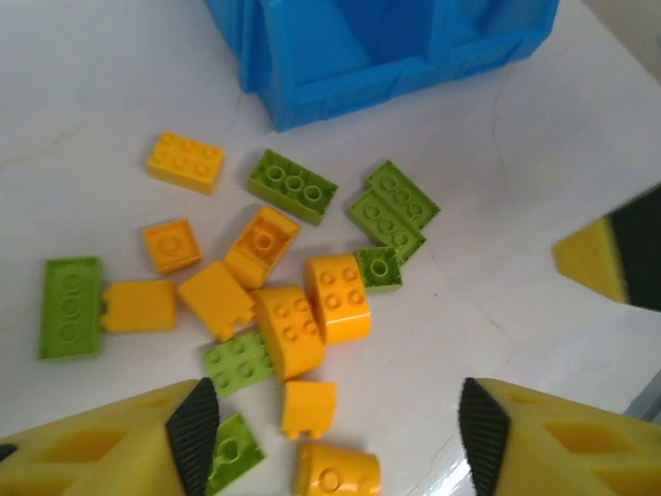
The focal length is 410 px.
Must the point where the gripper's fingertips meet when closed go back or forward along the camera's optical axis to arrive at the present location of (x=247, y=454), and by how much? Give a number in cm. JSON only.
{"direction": "forward", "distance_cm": 14.3}

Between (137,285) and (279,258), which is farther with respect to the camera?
(279,258)

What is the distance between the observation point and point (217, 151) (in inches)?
11.94

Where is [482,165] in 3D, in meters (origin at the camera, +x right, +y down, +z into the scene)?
(0.148, -0.079, 0.394)

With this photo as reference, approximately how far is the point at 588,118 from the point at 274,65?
0.38 metres

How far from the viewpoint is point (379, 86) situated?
0.34 meters

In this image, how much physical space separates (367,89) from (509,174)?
170mm

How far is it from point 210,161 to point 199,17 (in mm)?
168

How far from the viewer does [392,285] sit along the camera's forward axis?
29.8 cm

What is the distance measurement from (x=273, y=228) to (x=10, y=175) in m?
0.19

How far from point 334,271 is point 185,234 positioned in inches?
4.29

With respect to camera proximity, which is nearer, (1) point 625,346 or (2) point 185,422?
(2) point 185,422

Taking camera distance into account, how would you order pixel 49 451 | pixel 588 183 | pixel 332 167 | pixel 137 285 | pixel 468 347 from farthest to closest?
pixel 588 183 → pixel 332 167 → pixel 468 347 → pixel 137 285 → pixel 49 451

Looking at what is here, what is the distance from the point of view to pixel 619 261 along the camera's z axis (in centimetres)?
15.7

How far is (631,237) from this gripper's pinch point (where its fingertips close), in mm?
133

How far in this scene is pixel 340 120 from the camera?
369 mm

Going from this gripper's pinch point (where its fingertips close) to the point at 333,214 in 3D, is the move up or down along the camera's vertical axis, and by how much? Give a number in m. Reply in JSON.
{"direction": "up", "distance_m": 0.062}

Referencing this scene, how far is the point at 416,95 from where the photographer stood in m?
0.41

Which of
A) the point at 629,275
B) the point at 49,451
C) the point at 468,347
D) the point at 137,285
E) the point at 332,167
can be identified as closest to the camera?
the point at 49,451

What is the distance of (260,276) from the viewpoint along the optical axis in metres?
0.28

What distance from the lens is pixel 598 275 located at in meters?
0.17

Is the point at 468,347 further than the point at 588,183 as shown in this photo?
No

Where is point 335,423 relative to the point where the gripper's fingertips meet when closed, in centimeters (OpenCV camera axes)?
(0.1, 8.4, 18.1)

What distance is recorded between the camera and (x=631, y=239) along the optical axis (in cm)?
15.3

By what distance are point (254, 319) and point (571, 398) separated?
26.3cm

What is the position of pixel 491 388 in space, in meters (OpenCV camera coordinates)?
(0.033, 0.029, 0.082)

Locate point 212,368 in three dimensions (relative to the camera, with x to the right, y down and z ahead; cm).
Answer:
(-7.6, 7.7, 25.9)
